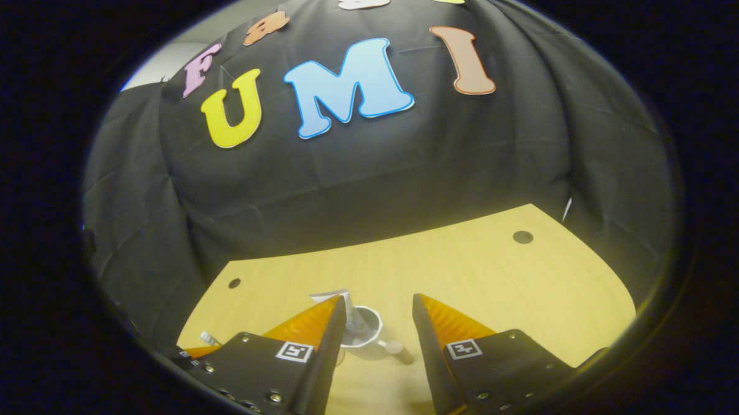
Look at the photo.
From the camera, how far is the surface at 249,171 (inches)? Tell me briefly. Roughly 24.0 in.
Could you tell me how far apart the surface at 322,212 and the surface at 452,312 really are (inches)? Tell me briefly. The distance is about 22.9 in.
Estimate depth: the surface at 306,181. [inches] Tell me briefly. It's 23.8 in away.
Is the surface at 452,312 nearer than 6 in to the camera or not? Return a boolean. true
Which has the larger depth value, the surface at 240,133 or the surface at 474,347? Tell me briefly. The surface at 240,133 is deeper.
From where this photo was taken, how far away is the surface at 533,178 (inches)? Tell me briefly. Somewhere near 20.6 in.
Find the distance between the surface at 322,212 and the camera. [inches] Tell me briefly. I'd say 25.3 in.
What's the distance between the surface at 474,347 and the surface at 306,181 (inches)? Tell me briefly. It's about 24.5 in.
